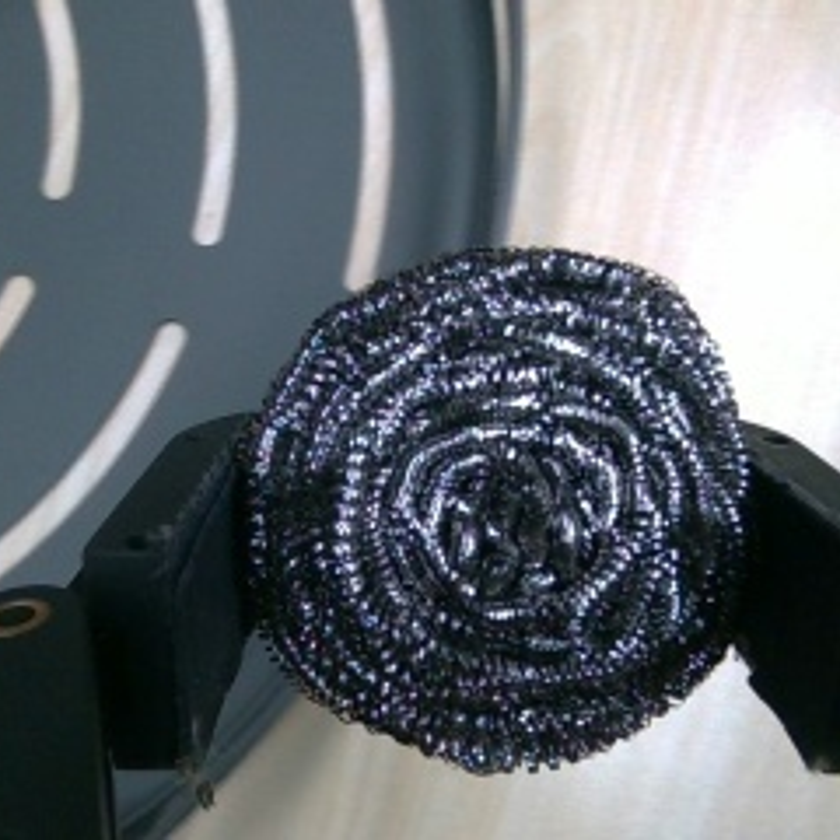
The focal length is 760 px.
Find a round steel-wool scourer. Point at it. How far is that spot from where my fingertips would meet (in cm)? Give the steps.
Where the fingertips would meet: at (478, 463), depth ≈ 11.2 cm
Round steel-wool scourer: at (495, 449), depth ≈ 7.6 cm
Forward = object depth − fingertip depth = 7.6 − 11.2 = -3.6 cm
Right of the fingertips ≈ -0.2 cm
Down from the fingertips ≈ -0.4 cm
Straight-line distance = √(forward² + right² + down²) = √((-3.6)² + (-0.2)² + (-0.4)²) = 3.6 cm
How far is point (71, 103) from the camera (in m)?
0.195
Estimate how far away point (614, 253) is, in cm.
19.4
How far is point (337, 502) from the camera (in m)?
0.078
